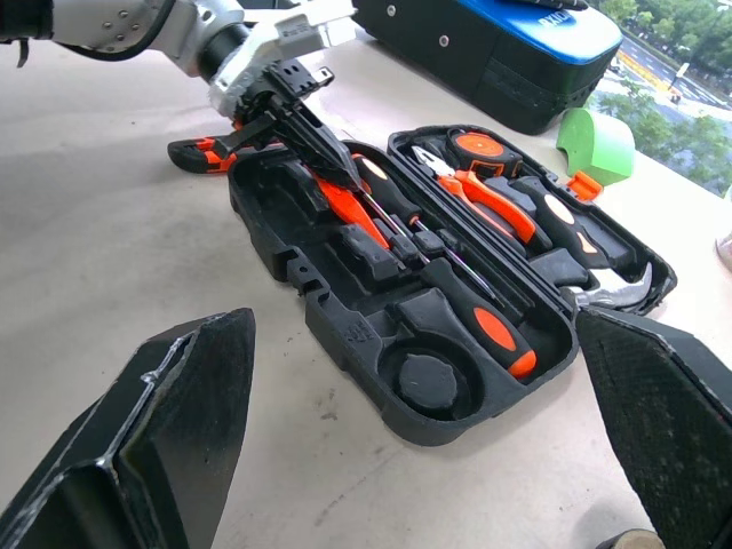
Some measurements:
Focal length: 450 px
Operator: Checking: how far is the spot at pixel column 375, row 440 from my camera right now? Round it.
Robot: approx. 22 cm
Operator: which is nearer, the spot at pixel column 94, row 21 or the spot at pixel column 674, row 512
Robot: the spot at pixel column 674, row 512
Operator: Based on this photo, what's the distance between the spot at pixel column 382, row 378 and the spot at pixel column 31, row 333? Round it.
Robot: approx. 18 cm
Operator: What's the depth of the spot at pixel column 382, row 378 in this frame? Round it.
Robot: approx. 24 cm
